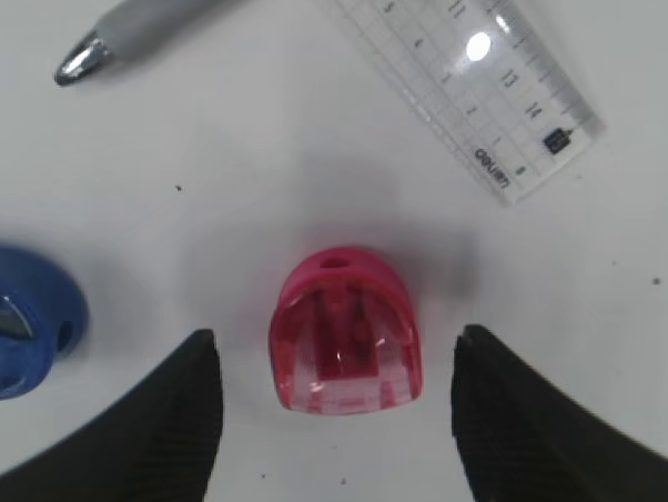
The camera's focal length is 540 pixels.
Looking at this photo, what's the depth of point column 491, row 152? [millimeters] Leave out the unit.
130
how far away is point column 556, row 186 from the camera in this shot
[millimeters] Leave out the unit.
133
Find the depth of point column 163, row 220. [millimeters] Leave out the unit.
141
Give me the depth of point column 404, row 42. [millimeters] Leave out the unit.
122
